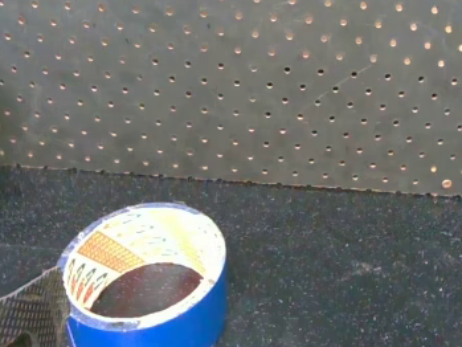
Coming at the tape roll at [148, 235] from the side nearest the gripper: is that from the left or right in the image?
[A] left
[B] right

[B]

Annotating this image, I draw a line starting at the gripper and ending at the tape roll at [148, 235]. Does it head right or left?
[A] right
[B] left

[B]

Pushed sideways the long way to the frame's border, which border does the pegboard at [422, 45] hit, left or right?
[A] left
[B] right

[A]

